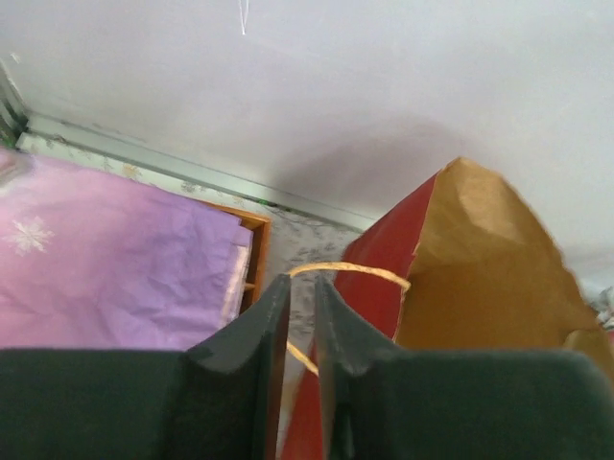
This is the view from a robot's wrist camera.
1. In 3D, how far are the fingertips from the wooden tray located at x=256, y=222?
Approx. 0.313 m.
2. How far do the fingertips need to slide left or right to match up with the purple cloth located at x=116, y=261?
Left 0.176 m.
3. what sideways move puts the gripper in line with the bag located at x=493, y=287?
Right 0.164 m.
